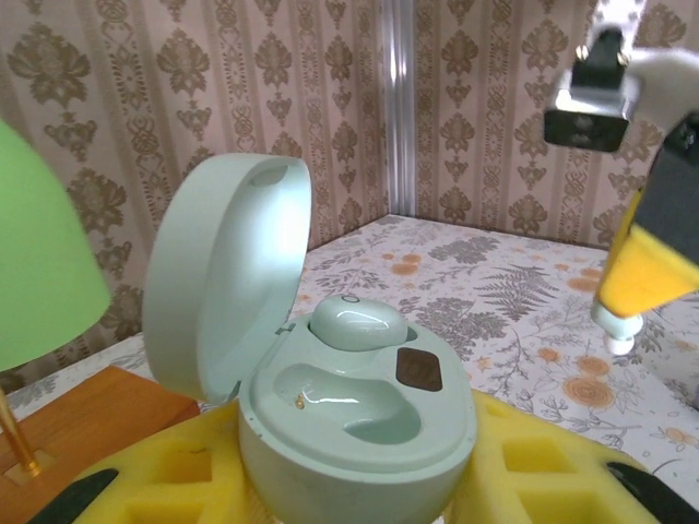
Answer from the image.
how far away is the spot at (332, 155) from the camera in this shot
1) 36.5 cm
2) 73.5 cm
2) 73.5 cm
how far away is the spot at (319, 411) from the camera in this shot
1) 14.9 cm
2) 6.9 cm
2) 6.9 cm
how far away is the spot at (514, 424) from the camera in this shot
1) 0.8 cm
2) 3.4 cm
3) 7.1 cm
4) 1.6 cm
3) 7.1 cm
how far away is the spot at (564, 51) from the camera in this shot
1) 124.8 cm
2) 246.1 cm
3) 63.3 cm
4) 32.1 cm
3) 63.3 cm
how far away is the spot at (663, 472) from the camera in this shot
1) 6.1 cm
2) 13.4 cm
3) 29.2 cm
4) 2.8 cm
3) 29.2 cm
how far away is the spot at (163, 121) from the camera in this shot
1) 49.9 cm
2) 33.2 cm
1) 49.9 cm
